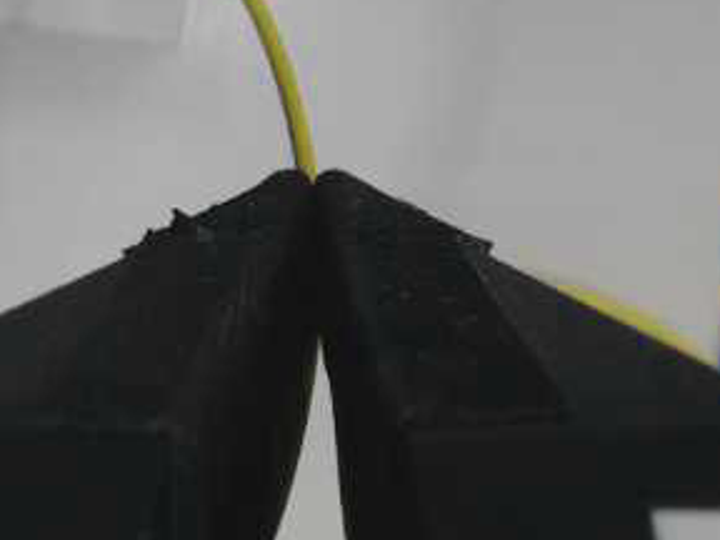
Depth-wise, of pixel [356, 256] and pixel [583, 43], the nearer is pixel [356, 256].
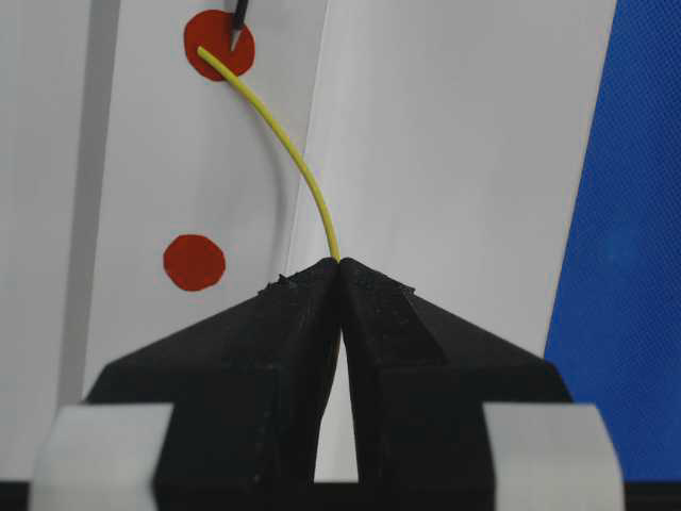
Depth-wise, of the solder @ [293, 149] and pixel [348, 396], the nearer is the solder @ [293, 149].
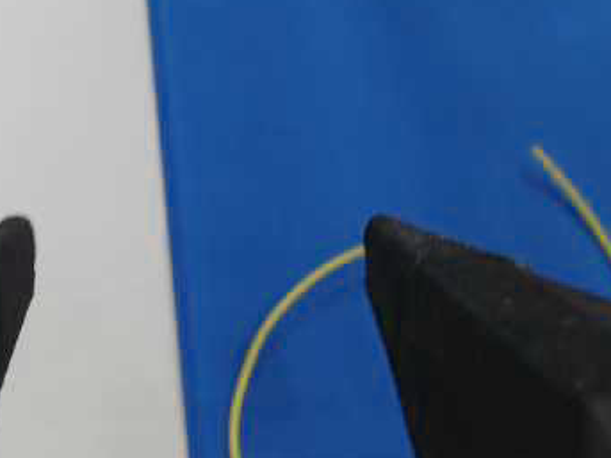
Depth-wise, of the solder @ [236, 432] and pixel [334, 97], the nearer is the solder @ [236, 432].
